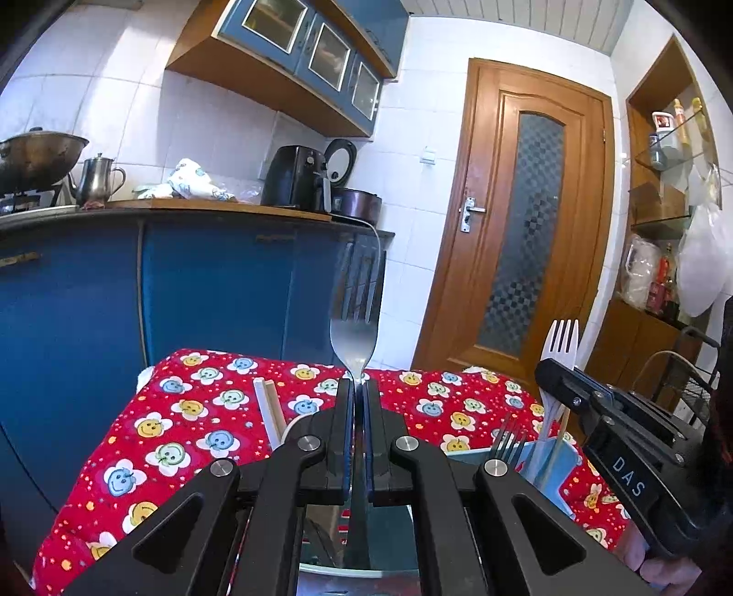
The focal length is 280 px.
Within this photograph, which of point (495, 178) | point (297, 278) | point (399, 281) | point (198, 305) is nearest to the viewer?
point (198, 305)

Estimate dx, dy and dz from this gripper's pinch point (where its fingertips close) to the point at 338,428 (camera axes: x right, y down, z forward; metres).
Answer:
(-0.007, 0.003, -0.042)

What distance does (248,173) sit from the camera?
3.568ft

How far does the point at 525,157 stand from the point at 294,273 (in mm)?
1231

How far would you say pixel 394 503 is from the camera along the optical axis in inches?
2.63

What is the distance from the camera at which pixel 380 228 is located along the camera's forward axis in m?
1.478

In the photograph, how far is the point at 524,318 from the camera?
125.4 cm

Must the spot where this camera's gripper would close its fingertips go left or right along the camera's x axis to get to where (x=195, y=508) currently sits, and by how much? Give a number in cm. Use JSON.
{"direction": "left", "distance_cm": 4.3}

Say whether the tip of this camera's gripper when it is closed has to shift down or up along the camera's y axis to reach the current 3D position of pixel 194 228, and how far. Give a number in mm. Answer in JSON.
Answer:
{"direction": "up", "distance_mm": 203}

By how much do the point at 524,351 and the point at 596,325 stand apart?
41.9 centimetres

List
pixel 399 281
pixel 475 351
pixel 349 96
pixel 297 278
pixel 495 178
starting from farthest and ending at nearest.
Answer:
pixel 399 281
pixel 475 351
pixel 495 178
pixel 349 96
pixel 297 278

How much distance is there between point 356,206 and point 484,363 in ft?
3.347

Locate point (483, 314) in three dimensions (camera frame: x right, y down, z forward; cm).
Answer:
(61.8, 0.1, 133.0)

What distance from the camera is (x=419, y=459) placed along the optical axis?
72mm

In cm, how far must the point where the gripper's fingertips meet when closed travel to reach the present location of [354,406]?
2.6

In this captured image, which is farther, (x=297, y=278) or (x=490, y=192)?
(x=490, y=192)

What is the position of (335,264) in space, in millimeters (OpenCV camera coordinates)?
(-95, -185, 1053)

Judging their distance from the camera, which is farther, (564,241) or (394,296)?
(394,296)

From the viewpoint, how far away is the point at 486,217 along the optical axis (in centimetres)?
122.1

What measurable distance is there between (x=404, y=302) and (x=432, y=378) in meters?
1.104

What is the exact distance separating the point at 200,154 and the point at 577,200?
66.44 inches

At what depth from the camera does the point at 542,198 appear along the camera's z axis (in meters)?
1.087

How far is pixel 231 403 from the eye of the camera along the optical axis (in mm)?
283

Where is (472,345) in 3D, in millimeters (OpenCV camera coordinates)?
(582, 162, 1385)

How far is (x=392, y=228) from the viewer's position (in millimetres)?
1453

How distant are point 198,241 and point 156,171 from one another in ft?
1.821

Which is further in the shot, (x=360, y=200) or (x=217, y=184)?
(x=360, y=200)
